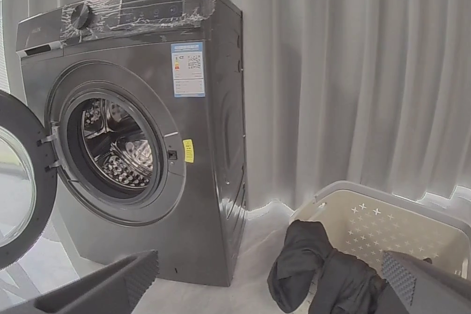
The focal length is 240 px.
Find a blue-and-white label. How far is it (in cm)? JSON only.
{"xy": [187, 55], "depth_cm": 45.8}
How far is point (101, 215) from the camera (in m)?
0.617
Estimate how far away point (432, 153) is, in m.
0.995
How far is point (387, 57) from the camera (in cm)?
89.2
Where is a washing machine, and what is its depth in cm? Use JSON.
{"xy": [127, 133], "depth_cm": 85.2}
